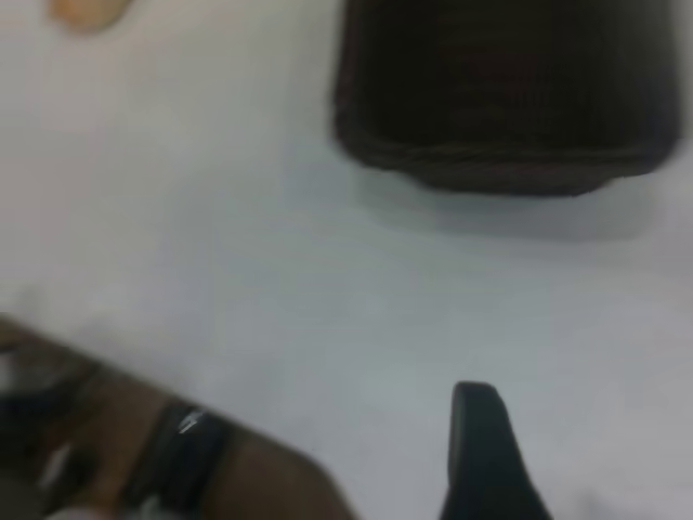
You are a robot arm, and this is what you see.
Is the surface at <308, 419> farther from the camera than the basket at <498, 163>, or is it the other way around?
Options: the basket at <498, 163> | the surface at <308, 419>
the surface at <308, 419>
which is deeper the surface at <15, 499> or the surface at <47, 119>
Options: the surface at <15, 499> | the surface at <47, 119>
the surface at <47, 119>
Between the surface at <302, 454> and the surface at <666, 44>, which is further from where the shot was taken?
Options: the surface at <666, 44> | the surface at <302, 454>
the surface at <302, 454>
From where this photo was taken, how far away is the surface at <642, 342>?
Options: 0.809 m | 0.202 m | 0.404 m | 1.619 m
0.404 m
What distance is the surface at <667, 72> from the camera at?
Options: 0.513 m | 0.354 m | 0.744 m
0.354 m
